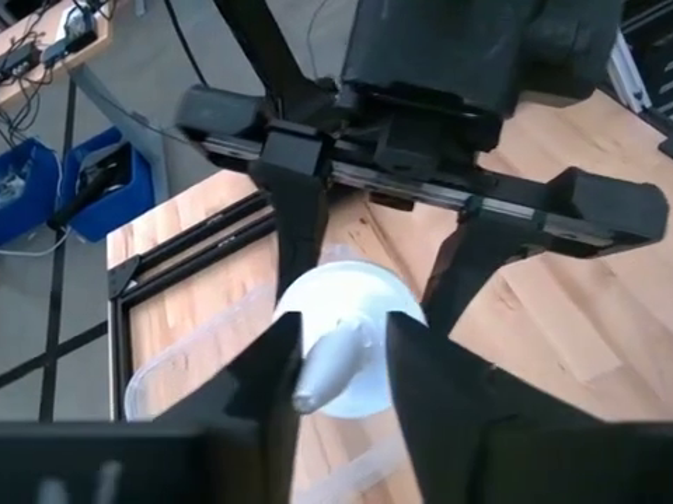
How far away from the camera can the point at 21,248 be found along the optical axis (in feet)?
7.725

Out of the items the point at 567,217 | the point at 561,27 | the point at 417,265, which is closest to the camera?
the point at 561,27

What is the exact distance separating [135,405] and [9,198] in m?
2.372

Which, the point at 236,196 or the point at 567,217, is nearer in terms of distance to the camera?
the point at 567,217

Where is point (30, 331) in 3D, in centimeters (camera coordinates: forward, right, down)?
(198.1, -141.5, 36.6)

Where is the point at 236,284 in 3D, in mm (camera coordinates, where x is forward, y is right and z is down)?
(630, -142, 46)

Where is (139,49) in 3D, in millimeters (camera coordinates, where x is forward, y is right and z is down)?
(3115, -1398, -1435)

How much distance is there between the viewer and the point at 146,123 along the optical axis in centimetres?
219.9

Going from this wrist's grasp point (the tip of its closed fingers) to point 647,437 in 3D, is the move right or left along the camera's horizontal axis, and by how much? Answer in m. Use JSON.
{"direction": "right", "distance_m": 0.022}

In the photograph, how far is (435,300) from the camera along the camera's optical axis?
0.175 metres

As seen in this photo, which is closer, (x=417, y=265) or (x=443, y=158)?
(x=443, y=158)

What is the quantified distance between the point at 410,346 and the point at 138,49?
3.659 meters

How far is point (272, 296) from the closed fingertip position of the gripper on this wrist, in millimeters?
499

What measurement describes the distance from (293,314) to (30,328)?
2.385 m

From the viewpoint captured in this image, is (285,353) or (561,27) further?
(561,27)

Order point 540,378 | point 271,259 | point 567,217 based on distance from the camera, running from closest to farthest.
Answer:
point 567,217
point 540,378
point 271,259

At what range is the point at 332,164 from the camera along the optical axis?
0.186 m

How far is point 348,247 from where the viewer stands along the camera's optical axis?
60.3 centimetres

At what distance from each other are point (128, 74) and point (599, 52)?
3398mm

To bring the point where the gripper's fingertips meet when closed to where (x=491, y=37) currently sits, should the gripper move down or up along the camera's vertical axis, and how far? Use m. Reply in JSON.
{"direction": "up", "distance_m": 0.076}

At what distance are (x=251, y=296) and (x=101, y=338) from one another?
1.505 metres

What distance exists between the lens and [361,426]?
47.3 centimetres

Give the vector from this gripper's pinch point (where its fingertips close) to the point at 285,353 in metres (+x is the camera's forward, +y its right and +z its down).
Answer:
(-0.029, -0.012, -0.002)

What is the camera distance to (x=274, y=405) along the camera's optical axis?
0.065m

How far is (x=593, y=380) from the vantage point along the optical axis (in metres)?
0.431

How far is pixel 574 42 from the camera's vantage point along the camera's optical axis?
4.81 inches

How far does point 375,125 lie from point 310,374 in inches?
4.49
